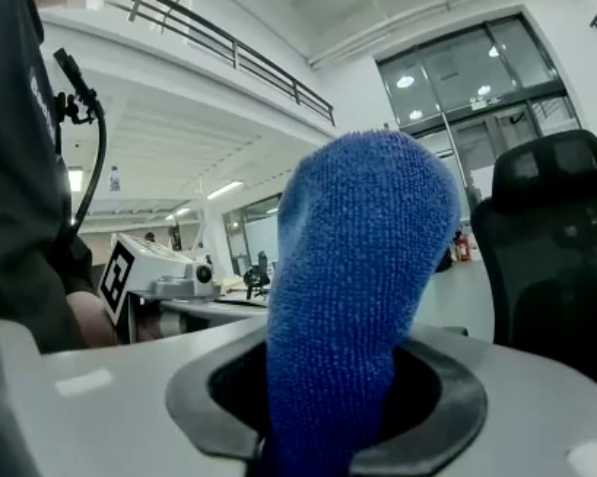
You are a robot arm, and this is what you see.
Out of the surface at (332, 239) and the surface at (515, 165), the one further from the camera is the surface at (515, 165).
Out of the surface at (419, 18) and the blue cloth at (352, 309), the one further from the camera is the surface at (419, 18).
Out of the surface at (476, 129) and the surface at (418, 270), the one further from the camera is the surface at (476, 129).
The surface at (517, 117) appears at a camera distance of 2.4 meters.
